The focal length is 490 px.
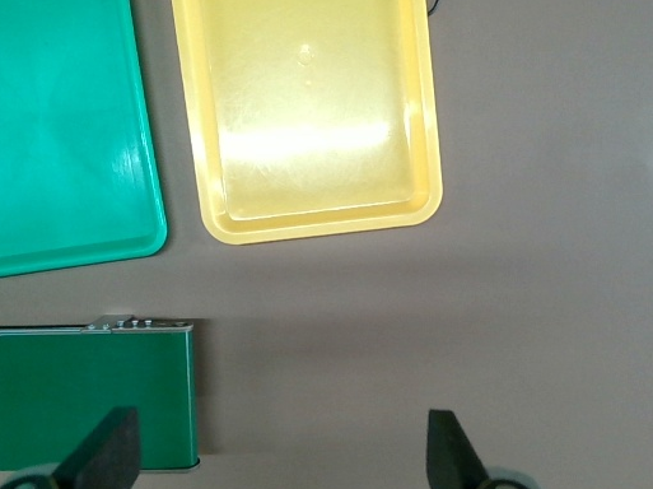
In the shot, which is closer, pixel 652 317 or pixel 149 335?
pixel 149 335

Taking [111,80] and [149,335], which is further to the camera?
[111,80]

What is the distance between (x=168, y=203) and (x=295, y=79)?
199mm

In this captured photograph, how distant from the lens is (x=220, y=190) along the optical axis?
552 millimetres

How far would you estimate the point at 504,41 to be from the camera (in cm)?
54.4

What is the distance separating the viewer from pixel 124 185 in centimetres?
55.4

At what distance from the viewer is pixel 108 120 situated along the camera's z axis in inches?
21.47

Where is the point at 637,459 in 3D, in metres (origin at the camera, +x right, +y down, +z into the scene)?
(0.379, 0.262, 0.602)

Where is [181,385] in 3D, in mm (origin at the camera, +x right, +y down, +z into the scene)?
(-154, 149, 518)

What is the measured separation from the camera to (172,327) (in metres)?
0.511

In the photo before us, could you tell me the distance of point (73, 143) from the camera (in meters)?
0.548

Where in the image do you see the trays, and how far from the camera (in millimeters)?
(303, 87), 545 millimeters

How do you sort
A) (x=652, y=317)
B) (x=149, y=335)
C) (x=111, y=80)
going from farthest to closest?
(x=652, y=317), (x=111, y=80), (x=149, y=335)

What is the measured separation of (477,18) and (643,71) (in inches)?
7.74

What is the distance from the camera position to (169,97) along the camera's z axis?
0.544 meters

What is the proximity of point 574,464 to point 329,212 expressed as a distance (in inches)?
16.95

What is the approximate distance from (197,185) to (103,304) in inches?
7.25

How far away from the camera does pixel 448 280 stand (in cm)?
57.3
